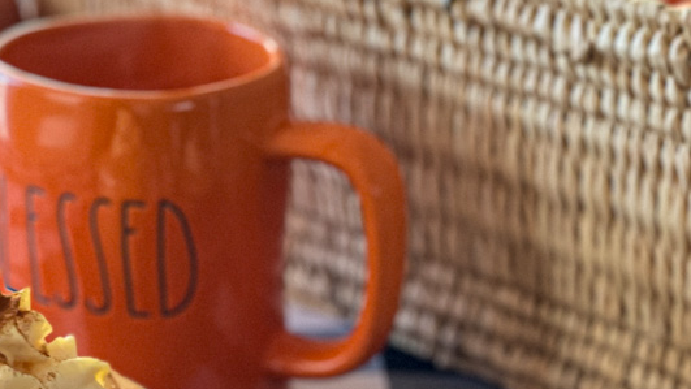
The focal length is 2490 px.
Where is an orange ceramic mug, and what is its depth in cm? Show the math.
Position in the image: (169, 204)
Edges: (4, 33), (335, 372)
Span in the image = √((335 - 4)² + (372 - 33)²) = 474 px
Real span ≈ 13.8 cm
Depth = focal length × real span / span in the image = 2490 × 13.8 / 474 = 72.5 cm
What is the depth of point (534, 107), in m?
0.73
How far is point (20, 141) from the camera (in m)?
0.72
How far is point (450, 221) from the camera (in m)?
0.79
